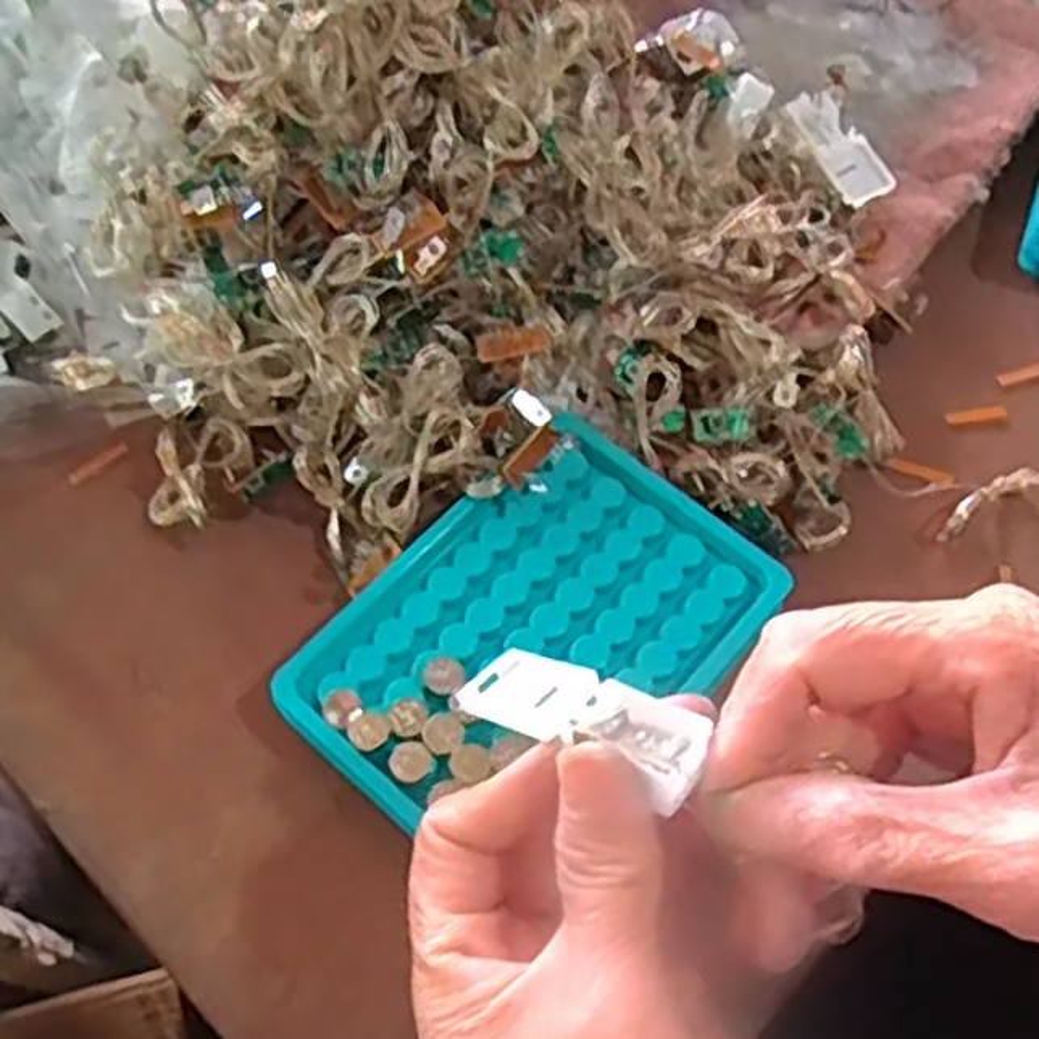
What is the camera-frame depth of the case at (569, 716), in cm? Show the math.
Edge pixels: (487, 665), (701, 776)
Actual size across the line of sight ~ 5.1 cm
Apparent size = sqrt((701 - 487)**2 + (776 - 665)**2) = 241 px
Focal length ~ 1100 px
Depth = focal length * actual size / apparent size = 1100 * 5.1 / 241 = 23.3 cm
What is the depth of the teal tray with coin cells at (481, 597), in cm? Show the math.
Edge pixels: (369, 799), (690, 499)
Actual size across the line of sight ~ 13.4 cm
Apparent size = sqrt((690 - 369)**2 + (799 - 499)**2) = 439 px
Depth = focal length * actual size / apparent size = 1100 * 13.4 / 439 = 33.6 cm
